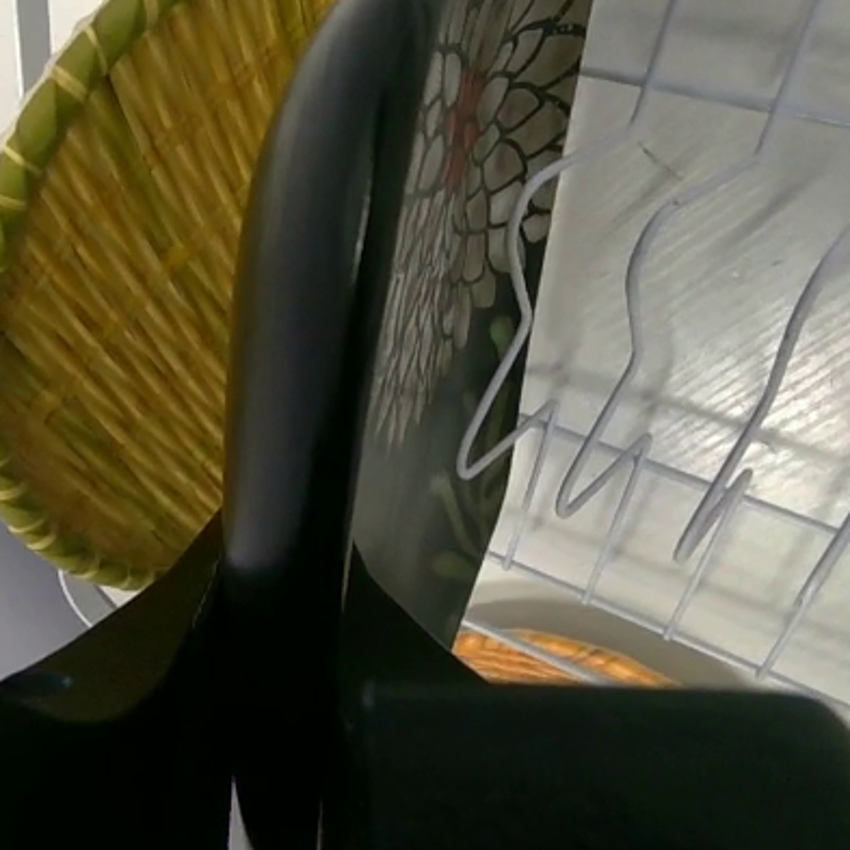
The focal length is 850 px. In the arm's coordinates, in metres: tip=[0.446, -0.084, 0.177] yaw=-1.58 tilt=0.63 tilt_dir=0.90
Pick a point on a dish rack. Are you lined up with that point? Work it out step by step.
Dish rack: at (758, 450)
Spot straight below the gripper: (551, 262)
Error right in the picture ≈ 0.073 m
Error up in the picture ≈ -0.050 m
Picture right, in the arm's axes = (cos(yaw), sin(yaw)) = (cos(-1.58), sin(-1.58)) = (-0.009, -1.000)
Picture up, in the arm's axes = (-sin(yaw), cos(yaw)) = (1.000, -0.009)
Move = error right · picture right + error up · picture up = 0.073 · (-0.009, -1.000) + (-0.050) · (1.000, -0.009) = (-0.051, -0.073) m
Target = tip + move = (0.446, -0.084) + (-0.051, -0.073) = (0.395, -0.157) m
Length of the move = √((-0.051)² + (-0.073)²) = 0.089 m
Lined up (within 0.02 m)? 0.089 ≥ 0.02, so no
